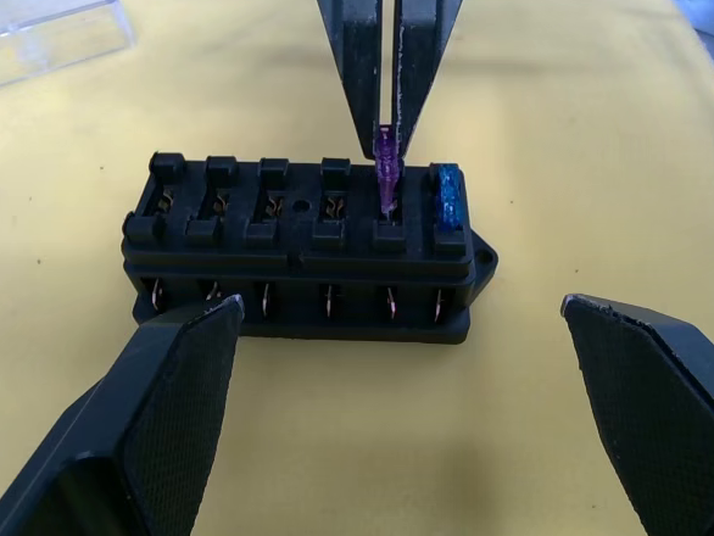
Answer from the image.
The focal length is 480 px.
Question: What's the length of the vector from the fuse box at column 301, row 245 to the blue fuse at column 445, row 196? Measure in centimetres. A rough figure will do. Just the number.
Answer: 4

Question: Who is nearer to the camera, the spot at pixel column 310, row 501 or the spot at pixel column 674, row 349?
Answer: spot at pixel column 674, row 349

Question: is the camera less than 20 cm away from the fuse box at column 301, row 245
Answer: Yes.

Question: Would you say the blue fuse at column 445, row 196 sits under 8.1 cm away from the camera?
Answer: No.

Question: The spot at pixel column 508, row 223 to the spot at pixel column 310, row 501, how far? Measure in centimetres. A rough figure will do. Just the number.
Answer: 10

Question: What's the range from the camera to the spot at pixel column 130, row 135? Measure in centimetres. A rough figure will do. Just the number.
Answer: 19

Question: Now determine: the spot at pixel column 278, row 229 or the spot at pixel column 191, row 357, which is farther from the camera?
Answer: spot at pixel column 278, row 229

